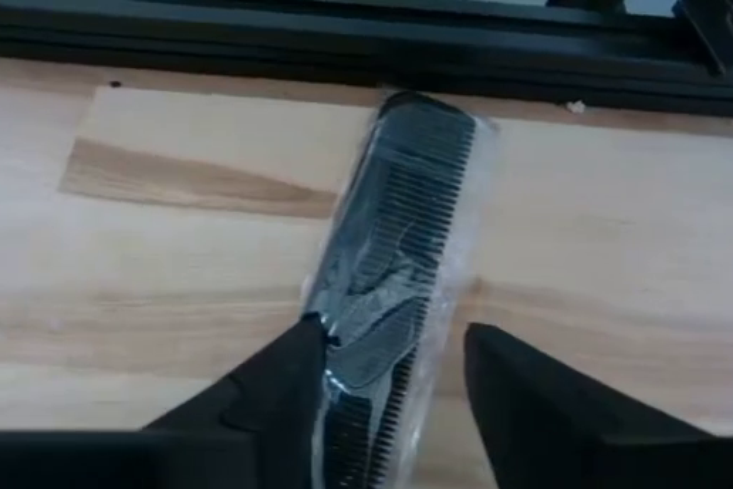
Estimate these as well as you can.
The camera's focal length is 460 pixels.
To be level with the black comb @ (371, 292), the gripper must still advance 1.2 cm.
